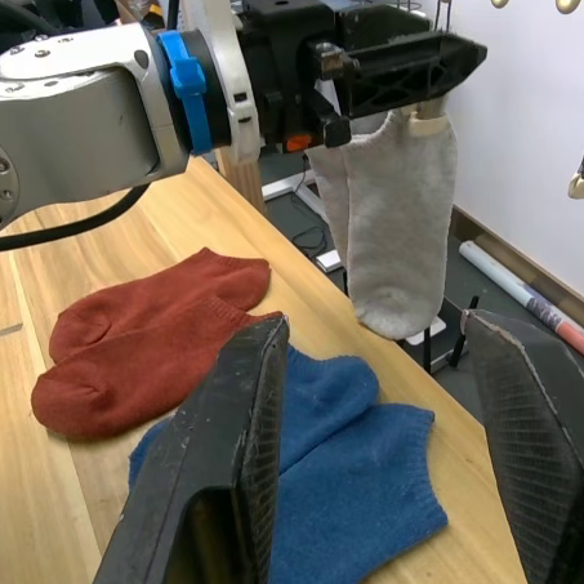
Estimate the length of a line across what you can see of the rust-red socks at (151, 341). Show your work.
Real span ≈ 19.3 cm
Opposite edges: (31, 398), (267, 288)
Apparent span = √((267 − 31)² + (398 − 288)²) = 260 px
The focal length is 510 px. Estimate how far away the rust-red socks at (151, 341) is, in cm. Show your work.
Distance = focal length × real span ÷ apparent span = 510 × 19.3 ÷ 260 = 37.9 cm
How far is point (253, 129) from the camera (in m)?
0.202
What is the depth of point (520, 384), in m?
0.075
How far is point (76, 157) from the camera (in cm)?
18.3
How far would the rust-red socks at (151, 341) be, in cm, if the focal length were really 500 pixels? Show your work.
Distance = focal length × real span ÷ apparent span = 500 × 19.3 ÷ 260 = 37.1 cm
